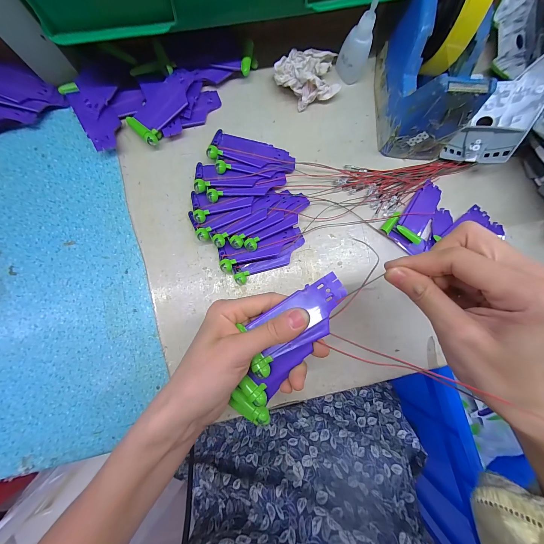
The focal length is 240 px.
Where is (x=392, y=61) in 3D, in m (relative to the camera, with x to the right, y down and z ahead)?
(0.139, -0.241, 0.280)

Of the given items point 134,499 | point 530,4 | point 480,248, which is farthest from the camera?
point 530,4

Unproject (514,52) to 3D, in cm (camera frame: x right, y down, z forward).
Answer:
(31.0, -28.0, 31.1)

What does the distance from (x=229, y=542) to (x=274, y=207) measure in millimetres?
325

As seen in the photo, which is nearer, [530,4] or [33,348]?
[33,348]

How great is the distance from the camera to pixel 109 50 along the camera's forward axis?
27.6 cm

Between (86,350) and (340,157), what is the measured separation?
0.365 meters

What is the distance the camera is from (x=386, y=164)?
0.304 m

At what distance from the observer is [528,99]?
0.904 ft

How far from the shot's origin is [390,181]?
0.295 metres

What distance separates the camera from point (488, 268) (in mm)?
137

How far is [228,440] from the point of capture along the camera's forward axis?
0.365 metres

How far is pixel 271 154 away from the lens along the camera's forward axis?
289 mm

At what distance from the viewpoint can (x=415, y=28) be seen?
241mm

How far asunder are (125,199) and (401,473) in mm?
479

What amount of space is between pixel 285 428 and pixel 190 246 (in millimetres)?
266

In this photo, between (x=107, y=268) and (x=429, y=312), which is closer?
(x=429, y=312)

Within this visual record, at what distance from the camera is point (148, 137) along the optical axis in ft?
0.888

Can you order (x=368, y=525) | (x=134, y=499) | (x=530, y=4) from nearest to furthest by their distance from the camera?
(x=134, y=499) → (x=368, y=525) → (x=530, y=4)

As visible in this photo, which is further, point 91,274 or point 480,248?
point 91,274

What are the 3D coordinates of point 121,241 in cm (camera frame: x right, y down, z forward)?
(-17.0, -3.5, 27.5)

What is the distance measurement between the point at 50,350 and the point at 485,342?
1.240 ft

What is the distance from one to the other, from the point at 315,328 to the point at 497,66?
408 millimetres
